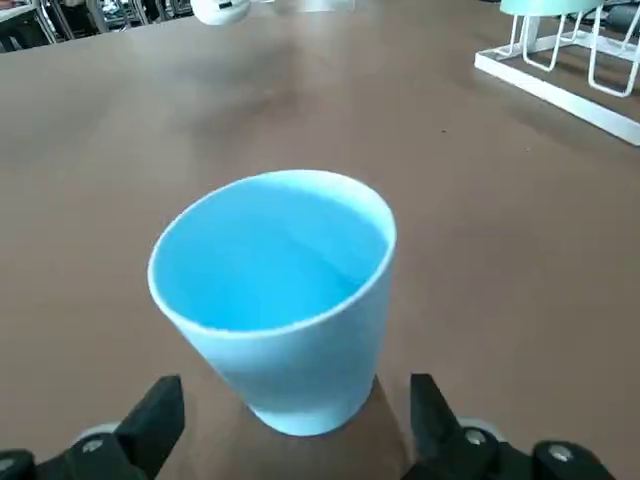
Which way to the blue cup at (270, 272) from the tool tip, left or right?

left

Would the gripper still be short of the blue cup at (270, 272) after advancing 0.86 inches in the direction it points? Reply YES or NO.

NO

Looking through the gripper camera, what's the vertical distance between the gripper's aim line and the blue cup at (270, 272), in inches? Use signs: + is down.

-1.6

